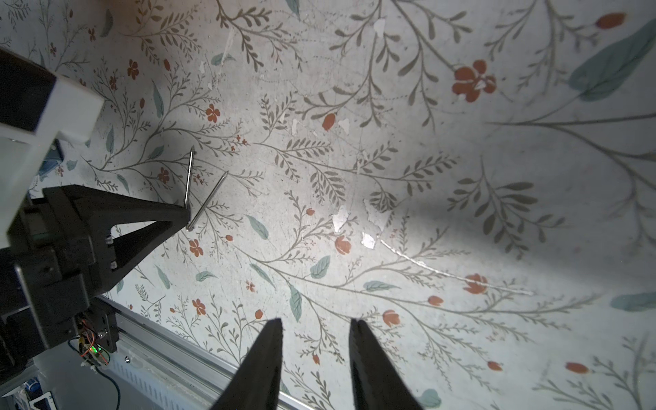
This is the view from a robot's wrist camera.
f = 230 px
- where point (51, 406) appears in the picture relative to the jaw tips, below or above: below
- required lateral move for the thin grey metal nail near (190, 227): left
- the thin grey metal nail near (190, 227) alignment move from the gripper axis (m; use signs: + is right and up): [-0.13, -0.04]
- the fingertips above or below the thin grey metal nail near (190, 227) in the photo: below
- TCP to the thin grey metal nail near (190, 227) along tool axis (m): 0.13
